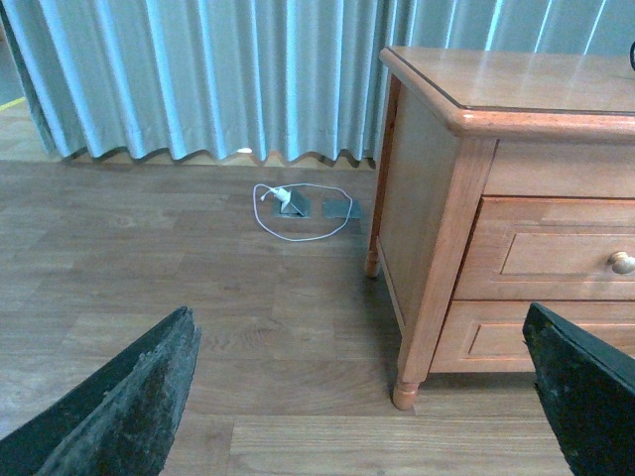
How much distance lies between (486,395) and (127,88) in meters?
1.40

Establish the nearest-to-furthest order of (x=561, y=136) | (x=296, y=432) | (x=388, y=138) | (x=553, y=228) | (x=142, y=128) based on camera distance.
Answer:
(x=561, y=136)
(x=553, y=228)
(x=296, y=432)
(x=388, y=138)
(x=142, y=128)

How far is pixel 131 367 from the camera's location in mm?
75

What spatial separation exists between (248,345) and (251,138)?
943 millimetres

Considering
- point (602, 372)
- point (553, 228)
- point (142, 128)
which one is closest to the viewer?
point (602, 372)

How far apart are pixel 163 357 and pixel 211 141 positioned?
1.52 meters

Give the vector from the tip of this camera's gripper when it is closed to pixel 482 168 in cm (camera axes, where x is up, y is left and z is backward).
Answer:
(9.9, -16.1, -30.3)

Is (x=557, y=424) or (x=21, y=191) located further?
(x=21, y=191)

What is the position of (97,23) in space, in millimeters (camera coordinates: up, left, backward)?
(677, 673, -1204)

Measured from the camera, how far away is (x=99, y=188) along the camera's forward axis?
53.83 inches

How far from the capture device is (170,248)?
1075 millimetres

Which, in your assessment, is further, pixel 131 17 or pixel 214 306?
pixel 131 17

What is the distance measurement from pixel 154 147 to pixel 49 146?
38.4cm

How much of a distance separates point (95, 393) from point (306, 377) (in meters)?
0.70

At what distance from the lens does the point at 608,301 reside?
0.53 m

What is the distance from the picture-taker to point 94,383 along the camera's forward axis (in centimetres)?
7.1

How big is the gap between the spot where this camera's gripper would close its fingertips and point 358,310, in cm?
81.1

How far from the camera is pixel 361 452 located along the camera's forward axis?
0.62m

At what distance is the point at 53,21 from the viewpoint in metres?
1.19

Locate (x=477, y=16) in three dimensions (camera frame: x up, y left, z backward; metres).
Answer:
(0.730, -0.516, -1.259)

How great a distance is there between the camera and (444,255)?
0.47 metres

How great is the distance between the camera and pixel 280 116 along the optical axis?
4.800 ft

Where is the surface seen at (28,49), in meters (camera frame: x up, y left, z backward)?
(0.608, 0.902, -1.227)

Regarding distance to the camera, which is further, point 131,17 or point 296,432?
point 131,17

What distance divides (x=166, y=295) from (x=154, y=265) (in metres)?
0.13

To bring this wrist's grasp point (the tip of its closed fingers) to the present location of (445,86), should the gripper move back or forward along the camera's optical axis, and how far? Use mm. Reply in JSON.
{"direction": "forward", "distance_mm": 329}

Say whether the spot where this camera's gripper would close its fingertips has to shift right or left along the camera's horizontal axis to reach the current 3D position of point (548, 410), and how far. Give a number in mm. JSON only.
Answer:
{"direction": "right", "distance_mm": 44}
